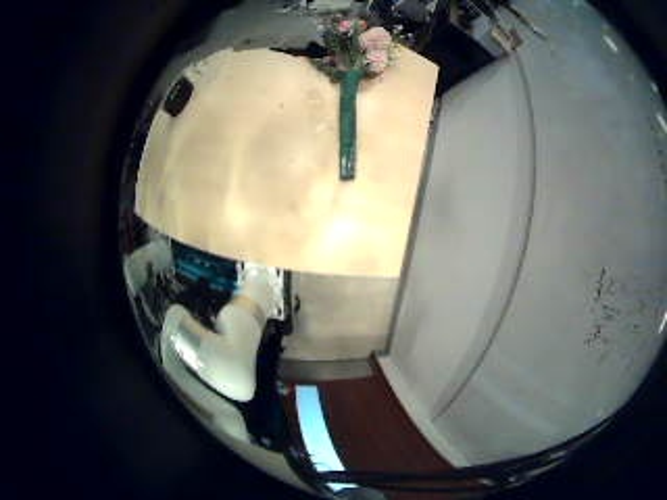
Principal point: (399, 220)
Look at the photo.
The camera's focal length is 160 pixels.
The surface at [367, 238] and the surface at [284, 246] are 20.2 cm apart.
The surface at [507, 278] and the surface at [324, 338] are 143.5 cm apart.
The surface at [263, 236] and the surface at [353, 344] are 143.5 cm apart.
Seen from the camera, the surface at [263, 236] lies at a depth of 27.8 cm.
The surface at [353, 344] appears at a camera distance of 116.8 cm.
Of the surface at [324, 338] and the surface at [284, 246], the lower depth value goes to the surface at [284, 246].
